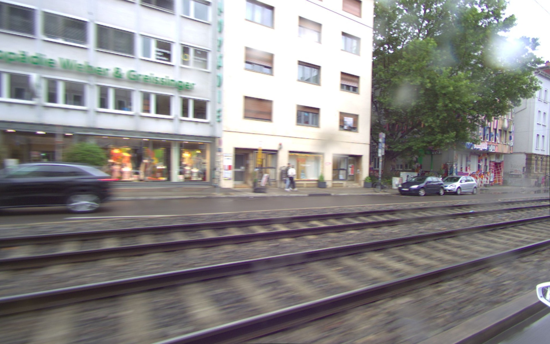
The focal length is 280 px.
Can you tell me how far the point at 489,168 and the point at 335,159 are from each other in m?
26.5

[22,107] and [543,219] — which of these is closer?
[543,219]

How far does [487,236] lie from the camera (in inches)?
274

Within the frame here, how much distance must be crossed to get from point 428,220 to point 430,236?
269 cm

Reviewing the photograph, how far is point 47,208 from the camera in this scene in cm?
965

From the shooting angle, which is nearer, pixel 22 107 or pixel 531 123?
pixel 22 107

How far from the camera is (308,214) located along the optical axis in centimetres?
861

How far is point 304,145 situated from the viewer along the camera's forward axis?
22.1 meters

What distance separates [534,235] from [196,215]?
902cm

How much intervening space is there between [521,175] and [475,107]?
74.3ft

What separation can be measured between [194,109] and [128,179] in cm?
1488

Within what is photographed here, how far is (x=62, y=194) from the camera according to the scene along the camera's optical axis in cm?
858

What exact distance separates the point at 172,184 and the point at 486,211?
16.8m

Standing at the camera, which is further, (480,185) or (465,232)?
(480,185)

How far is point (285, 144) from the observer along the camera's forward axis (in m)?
21.1

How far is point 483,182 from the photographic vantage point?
3541 cm

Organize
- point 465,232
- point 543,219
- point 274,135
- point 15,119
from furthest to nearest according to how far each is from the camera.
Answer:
point 274,135
point 15,119
point 543,219
point 465,232

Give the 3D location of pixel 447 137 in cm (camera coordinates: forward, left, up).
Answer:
(2534, -1527, 314)

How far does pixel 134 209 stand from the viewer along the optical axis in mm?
9763

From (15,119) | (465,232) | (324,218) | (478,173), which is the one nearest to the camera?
(465,232)

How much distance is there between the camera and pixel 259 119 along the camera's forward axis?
1992cm

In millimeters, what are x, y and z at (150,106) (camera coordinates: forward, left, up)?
(17820, 7988, 4099)

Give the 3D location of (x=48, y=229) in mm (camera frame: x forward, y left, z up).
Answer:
(6242, 5056, -1172)
